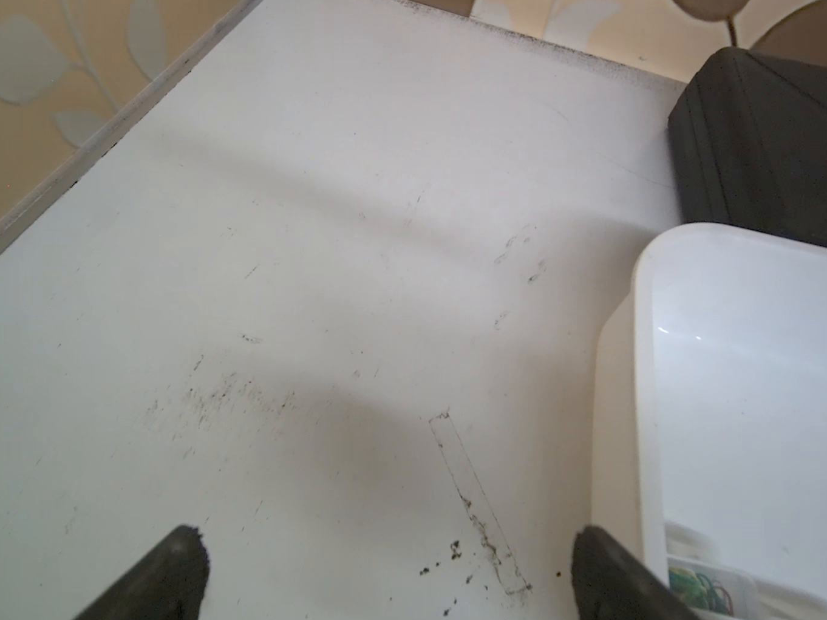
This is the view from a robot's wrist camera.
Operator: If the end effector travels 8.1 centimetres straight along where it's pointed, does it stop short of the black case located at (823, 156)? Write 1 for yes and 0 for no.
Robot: 1
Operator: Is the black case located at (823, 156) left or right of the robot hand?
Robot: Right
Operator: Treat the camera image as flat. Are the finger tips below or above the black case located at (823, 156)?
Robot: Below
